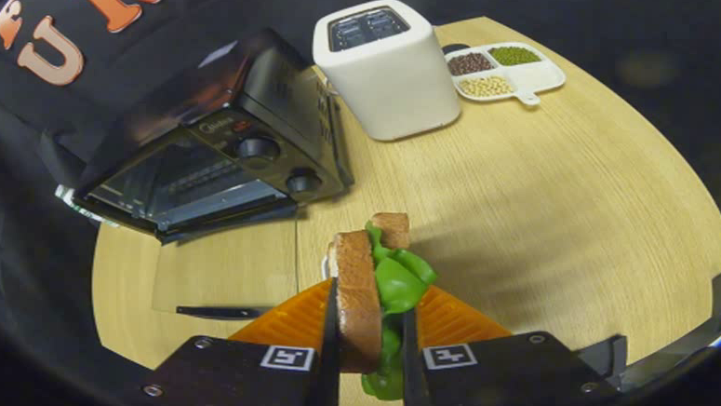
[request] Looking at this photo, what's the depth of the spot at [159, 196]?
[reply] 45.3 centimetres
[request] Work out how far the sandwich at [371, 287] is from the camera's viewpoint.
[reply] 12.4 centimetres
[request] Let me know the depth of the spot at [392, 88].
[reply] 27.5 centimetres
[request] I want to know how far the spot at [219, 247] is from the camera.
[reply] 40.6 centimetres
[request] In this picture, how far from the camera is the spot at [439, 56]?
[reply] 25.0 centimetres
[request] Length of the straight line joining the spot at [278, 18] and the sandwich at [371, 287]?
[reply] 63.4 centimetres
